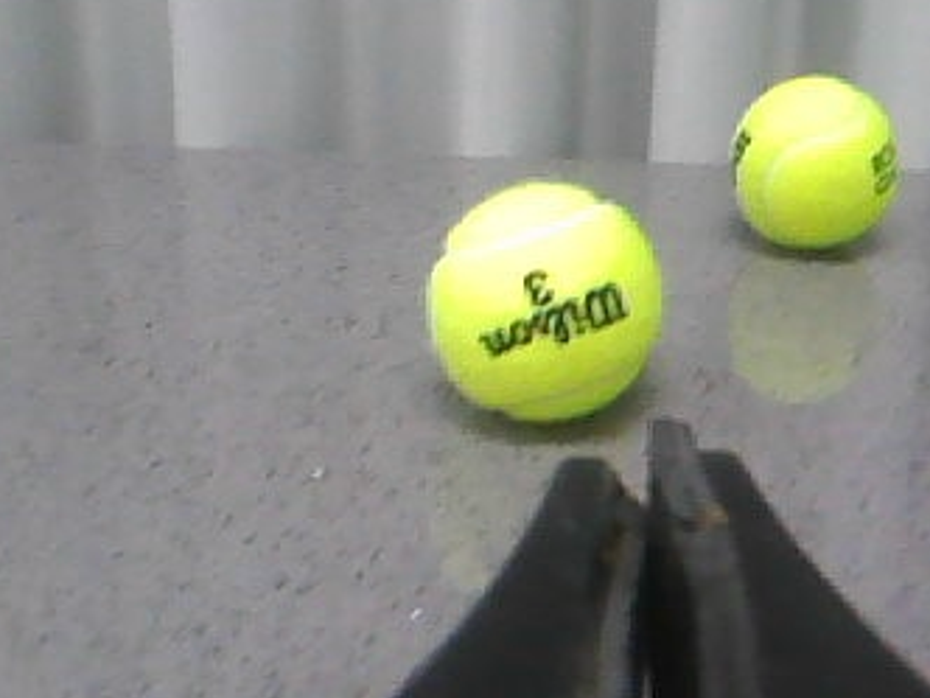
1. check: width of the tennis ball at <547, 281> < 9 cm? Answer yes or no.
Yes
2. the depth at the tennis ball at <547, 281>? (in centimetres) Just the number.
37.0
